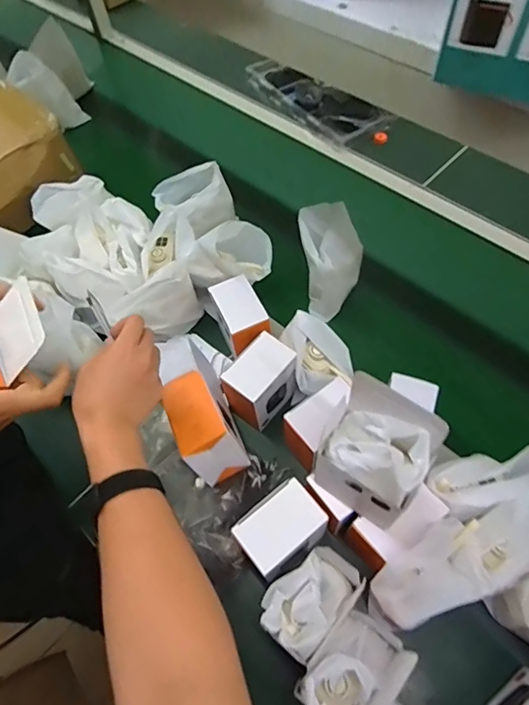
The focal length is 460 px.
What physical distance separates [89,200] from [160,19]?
772 millimetres

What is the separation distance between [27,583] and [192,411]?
0.29 metres

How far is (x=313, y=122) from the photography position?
3.449 ft

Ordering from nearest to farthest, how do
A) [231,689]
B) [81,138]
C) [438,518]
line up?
[231,689] < [438,518] < [81,138]

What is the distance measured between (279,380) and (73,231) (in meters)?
0.47

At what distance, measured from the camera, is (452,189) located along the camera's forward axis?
114.4 cm

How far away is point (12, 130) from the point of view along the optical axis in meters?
0.86

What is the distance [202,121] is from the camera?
3.886ft

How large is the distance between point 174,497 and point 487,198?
39.24 inches

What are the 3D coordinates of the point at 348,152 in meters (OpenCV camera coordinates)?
(0.185, -0.440, 1.021)

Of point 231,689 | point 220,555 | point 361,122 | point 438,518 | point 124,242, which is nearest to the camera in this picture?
point 231,689

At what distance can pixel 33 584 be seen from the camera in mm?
586

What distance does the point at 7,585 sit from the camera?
1.838 feet

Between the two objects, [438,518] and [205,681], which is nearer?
[205,681]

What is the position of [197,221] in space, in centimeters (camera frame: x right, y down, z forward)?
(-11.8, -23.2, 82.4)

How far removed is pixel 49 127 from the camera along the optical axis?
86.8 cm

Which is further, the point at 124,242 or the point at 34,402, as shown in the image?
the point at 124,242

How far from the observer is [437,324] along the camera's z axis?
828mm

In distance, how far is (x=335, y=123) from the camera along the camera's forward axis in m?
1.03

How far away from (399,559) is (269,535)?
14.3 centimetres

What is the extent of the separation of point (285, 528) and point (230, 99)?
3.425 ft

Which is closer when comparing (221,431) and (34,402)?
(34,402)

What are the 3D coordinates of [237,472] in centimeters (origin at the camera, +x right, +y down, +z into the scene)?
(-3.7, 16.3, 62.9)
